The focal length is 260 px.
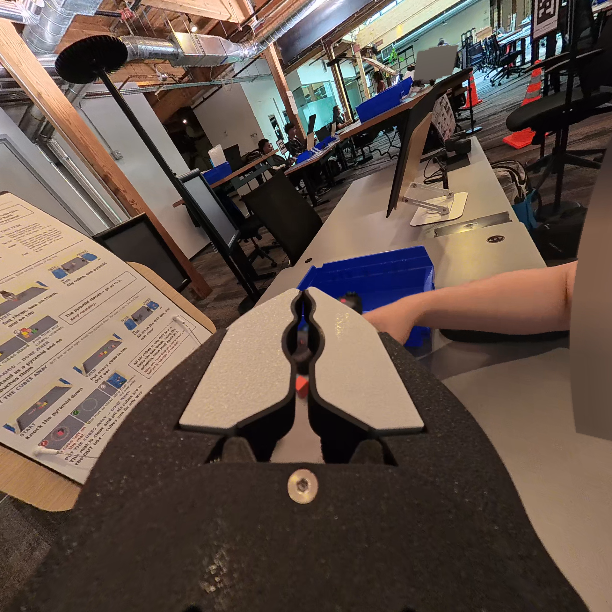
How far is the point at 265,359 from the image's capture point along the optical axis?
83 millimetres

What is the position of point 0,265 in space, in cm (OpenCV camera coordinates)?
(-45.2, -6.1, 38.0)

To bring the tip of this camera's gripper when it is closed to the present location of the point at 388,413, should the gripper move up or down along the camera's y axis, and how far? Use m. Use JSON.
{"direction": "down", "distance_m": 0.036}

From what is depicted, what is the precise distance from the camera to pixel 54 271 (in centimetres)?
40.9

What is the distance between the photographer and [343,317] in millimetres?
104

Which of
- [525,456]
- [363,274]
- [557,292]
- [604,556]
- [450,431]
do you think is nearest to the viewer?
[450,431]

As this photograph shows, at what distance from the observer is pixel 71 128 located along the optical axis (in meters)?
2.264

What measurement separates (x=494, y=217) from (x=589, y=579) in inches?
31.66

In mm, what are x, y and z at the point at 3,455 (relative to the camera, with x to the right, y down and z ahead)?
(-359, 177, 304)

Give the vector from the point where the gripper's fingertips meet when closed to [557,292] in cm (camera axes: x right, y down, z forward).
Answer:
(35.0, -1.1, 21.1)

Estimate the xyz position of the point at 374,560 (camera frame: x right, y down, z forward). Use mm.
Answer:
(11, 40, 41)

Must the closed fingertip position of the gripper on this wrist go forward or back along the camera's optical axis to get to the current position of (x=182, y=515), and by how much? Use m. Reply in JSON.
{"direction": "back", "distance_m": 0.099}

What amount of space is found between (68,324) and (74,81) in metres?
2.033

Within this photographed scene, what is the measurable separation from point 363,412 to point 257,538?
0.117ft

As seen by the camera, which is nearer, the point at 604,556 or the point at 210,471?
the point at 210,471

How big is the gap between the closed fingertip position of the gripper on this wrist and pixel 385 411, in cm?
8.7

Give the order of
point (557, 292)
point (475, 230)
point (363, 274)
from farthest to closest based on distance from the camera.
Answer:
1. point (475, 230)
2. point (363, 274)
3. point (557, 292)

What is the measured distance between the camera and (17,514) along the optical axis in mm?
1627

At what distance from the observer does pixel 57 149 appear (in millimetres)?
3512

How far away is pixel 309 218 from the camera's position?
5.227ft

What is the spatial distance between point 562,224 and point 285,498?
1.974m

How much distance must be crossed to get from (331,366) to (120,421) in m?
0.441

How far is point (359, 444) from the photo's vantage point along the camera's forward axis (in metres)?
0.061

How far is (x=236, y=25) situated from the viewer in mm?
4863

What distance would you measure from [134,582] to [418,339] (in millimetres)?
474

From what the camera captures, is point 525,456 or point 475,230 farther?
point 475,230

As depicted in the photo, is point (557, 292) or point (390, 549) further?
point (557, 292)
